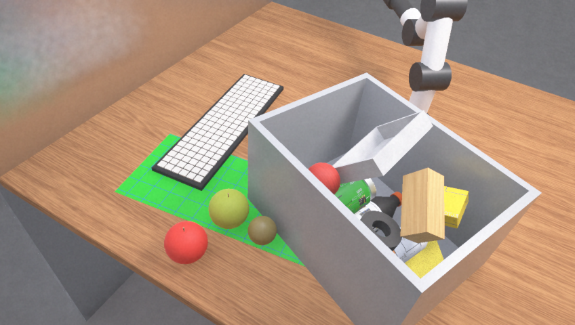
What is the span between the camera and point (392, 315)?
23.05 inches

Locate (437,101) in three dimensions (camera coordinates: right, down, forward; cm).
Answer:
(44.2, -18.1, 118.8)

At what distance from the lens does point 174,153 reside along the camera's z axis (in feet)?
3.059

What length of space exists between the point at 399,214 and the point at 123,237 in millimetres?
570

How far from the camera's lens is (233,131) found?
3.290ft

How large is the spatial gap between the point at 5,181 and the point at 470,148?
93.9 centimetres

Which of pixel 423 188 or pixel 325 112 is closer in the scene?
pixel 423 188

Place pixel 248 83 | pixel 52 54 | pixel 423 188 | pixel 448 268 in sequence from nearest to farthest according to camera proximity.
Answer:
pixel 448 268
pixel 423 188
pixel 52 54
pixel 248 83

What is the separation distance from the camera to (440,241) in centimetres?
83.2

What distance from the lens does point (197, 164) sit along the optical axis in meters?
0.912

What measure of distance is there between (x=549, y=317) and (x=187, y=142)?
82.2 centimetres

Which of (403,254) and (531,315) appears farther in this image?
(531,315)

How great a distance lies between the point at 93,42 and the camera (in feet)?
3.073

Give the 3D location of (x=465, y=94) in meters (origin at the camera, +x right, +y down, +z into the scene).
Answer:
(0.540, -0.207, 1.224)

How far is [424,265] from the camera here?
71.5cm

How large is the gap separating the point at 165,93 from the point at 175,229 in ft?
1.698

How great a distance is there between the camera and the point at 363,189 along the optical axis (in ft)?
2.401
